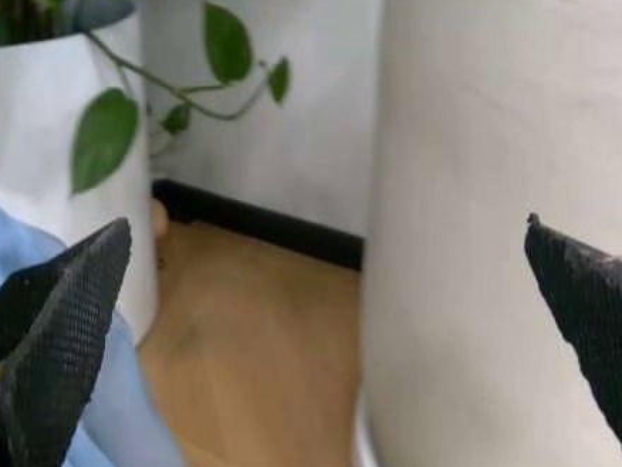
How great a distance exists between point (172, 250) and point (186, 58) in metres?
0.32

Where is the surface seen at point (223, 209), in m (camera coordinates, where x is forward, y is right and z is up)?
(1.066, -0.205, 0.042)

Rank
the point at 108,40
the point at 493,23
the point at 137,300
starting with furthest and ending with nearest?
the point at 137,300, the point at 108,40, the point at 493,23

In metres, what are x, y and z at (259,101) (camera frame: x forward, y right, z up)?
(0.953, -0.109, 0.206)

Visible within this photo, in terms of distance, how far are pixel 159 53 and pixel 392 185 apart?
78.9 cm

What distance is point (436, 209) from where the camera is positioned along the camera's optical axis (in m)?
0.34

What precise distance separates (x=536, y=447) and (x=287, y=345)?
525 mm

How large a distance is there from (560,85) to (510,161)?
0.139 ft

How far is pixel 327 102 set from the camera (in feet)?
2.95

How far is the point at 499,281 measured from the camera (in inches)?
12.25

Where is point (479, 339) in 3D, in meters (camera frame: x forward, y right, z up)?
(0.334, 0.118, -0.056)

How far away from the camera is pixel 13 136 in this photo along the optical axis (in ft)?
1.74

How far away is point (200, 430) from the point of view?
2.220ft

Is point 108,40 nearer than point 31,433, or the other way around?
point 31,433

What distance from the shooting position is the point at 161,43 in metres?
1.00

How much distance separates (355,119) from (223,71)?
41.2 cm

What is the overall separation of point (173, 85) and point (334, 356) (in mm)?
580

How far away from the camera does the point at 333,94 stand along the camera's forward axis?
889 mm

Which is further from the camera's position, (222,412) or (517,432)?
(222,412)

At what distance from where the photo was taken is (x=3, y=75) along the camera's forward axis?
50.2 cm

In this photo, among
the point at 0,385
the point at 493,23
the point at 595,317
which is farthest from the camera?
the point at 493,23

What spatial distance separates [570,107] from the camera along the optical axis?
256 mm

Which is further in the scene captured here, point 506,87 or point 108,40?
point 108,40
